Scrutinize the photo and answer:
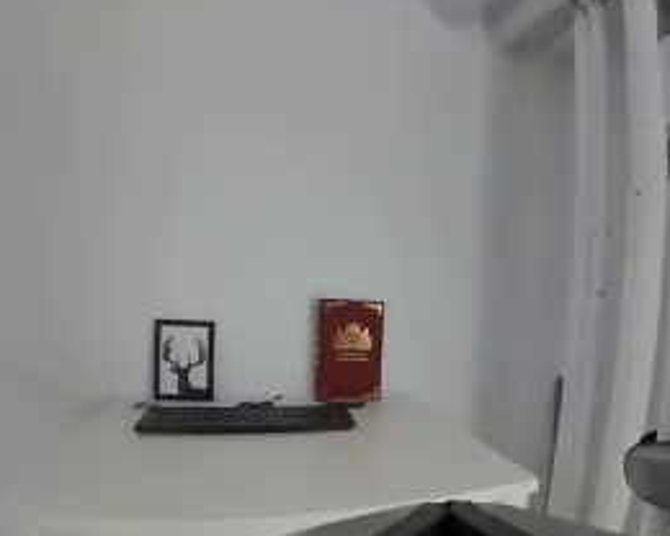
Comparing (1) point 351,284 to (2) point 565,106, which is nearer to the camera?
(1) point 351,284

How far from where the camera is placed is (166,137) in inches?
39.80

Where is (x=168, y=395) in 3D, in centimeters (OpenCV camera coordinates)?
(-43.1, 31.2, 96.4)

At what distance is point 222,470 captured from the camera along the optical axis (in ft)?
1.887

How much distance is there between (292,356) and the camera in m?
1.035

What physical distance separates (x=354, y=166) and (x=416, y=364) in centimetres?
59.7

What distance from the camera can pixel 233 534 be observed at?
42.9cm

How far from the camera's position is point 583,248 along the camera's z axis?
0.852 meters

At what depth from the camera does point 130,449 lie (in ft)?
2.078

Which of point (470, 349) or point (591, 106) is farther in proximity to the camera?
point (470, 349)

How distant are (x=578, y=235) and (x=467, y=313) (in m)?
0.408

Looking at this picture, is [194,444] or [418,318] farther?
[418,318]

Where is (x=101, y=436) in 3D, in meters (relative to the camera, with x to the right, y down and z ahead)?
(-0.455, 0.303, 0.682)

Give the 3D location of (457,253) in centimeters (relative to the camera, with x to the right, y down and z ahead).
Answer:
(36.5, -4.7, 113.2)

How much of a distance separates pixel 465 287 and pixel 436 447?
22.79 inches

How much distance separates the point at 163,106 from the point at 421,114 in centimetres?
72.0

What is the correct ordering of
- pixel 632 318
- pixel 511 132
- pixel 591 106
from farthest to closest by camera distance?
pixel 511 132 > pixel 591 106 > pixel 632 318

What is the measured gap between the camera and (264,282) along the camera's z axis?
40.76 inches

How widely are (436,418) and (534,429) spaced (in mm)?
575

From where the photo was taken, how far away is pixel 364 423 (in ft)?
2.684

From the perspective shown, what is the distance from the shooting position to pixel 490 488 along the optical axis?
49.1 centimetres

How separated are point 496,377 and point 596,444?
16.08 inches

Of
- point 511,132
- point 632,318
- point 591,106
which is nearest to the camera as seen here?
point 632,318
